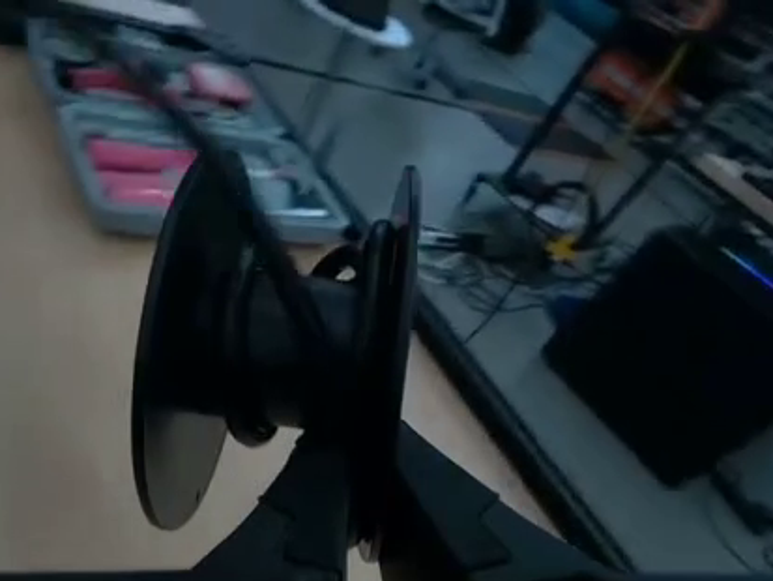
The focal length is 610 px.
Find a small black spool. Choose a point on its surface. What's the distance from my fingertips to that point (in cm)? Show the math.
Where the fingertips would meet: pixel (361, 445), depth: about 10.9 cm
Small black spool: pixel (229, 377), depth: about 11.0 cm
Forward = object depth - fingertip depth = 11.0 - 10.9 = 0.1 cm
Right of the fingertips: about -2.4 cm
Down from the fingertips: about -1.2 cm
Total distance = sqrt(forward^2 + right^2 + down^2) = sqrt(0.1^2 + (-2.4)^2 + (-1.2)^2) = 2.7 cm
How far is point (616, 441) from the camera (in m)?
1.97
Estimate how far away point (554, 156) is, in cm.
303.8
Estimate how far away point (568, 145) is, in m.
3.05
